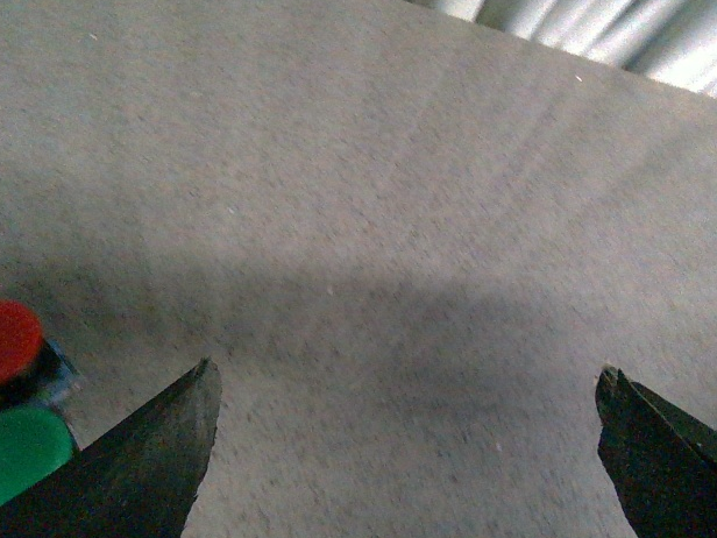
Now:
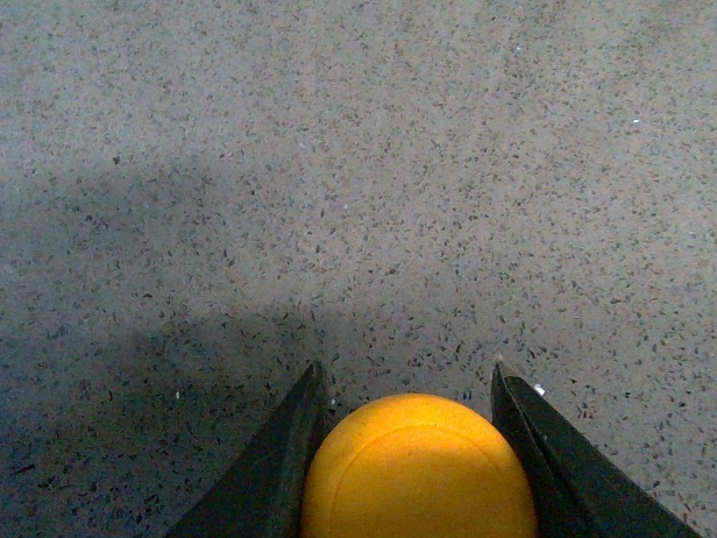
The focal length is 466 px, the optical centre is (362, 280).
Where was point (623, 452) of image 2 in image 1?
on the gripper
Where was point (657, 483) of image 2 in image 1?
on the gripper
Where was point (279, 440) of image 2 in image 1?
on the gripper
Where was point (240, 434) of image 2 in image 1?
on the gripper
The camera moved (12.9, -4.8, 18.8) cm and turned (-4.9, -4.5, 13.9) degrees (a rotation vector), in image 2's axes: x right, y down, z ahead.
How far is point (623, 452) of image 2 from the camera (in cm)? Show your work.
Match in image 1: it moves with the camera, so can't triangulate
Estimated depth ≈ 6.8 cm
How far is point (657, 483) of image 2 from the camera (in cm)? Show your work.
Match in image 1: it moves with the camera, so can't triangulate
Estimated depth ≈ 6.3 cm
